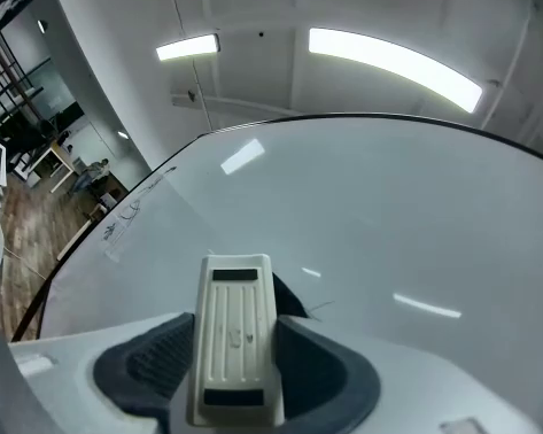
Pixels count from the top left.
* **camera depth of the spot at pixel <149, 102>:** 278.4 centimeters
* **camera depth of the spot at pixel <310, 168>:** 25.5 centimeters
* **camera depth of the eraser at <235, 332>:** 8.4 centimeters
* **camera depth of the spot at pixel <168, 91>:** 288.9 centimeters
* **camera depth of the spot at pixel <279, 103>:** 233.5 centimeters
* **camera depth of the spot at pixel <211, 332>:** 8.1 centimeters
